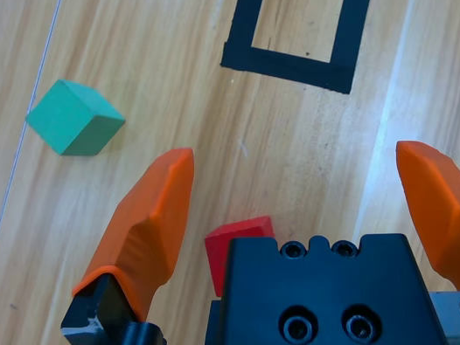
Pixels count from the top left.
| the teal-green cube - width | 5.6 centimeters |
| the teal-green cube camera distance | 24.1 centimeters |
